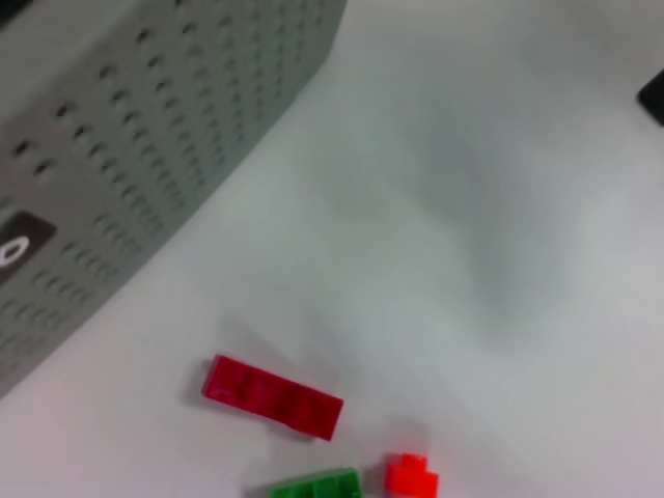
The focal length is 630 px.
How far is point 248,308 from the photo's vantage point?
9.42 inches

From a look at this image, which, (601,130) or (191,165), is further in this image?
(601,130)

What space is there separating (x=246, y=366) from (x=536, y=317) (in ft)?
0.377

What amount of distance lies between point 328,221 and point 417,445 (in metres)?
0.091

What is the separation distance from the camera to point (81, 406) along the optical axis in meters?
0.227

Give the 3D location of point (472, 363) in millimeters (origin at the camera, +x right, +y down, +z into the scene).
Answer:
(57, 43, 244)

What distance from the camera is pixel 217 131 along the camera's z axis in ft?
0.633

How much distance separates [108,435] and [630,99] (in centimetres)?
24.8

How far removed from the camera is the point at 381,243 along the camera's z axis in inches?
9.81

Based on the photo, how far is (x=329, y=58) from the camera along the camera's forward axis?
261 millimetres

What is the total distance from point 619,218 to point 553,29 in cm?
8.6

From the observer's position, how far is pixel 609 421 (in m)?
0.246

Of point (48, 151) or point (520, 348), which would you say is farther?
point (520, 348)

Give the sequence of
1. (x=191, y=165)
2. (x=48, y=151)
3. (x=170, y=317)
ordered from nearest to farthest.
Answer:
(x=48, y=151), (x=191, y=165), (x=170, y=317)

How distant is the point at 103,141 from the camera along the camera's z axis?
0.136m

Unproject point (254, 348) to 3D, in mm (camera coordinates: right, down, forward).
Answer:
(-26, 36, 237)

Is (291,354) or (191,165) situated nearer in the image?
(191,165)

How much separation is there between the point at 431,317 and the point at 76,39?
18.0 cm

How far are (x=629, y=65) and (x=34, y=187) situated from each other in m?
0.248

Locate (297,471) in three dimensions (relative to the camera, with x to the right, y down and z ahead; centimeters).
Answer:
(-1.0, 8.0, 23.1)

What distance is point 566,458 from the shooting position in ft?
0.792

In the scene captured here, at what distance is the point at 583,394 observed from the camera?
246mm

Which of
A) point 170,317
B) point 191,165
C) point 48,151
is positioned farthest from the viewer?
point 170,317
